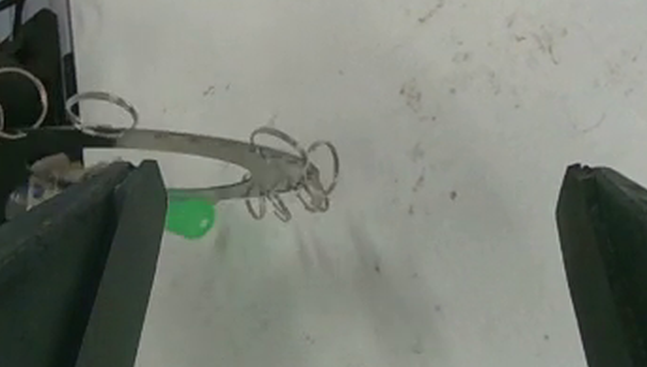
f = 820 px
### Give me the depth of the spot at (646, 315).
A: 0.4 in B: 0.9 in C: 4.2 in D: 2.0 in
C

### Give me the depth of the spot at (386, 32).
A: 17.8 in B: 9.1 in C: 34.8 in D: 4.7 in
A

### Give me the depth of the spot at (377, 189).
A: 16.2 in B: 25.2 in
A

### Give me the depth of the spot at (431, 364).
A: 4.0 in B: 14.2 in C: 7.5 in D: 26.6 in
B

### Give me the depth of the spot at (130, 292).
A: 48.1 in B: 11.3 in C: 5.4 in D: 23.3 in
C

